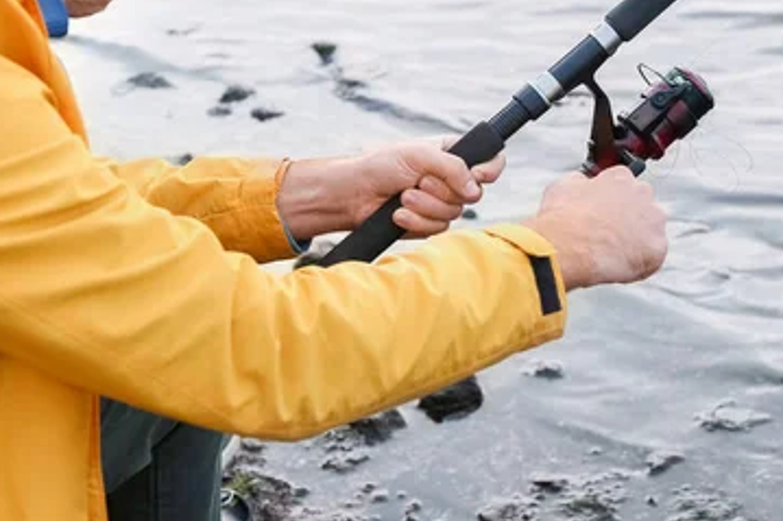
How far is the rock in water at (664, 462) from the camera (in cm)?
448.4
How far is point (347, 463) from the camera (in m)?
4.527
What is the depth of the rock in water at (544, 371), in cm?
506.6
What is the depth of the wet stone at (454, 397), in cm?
482.0
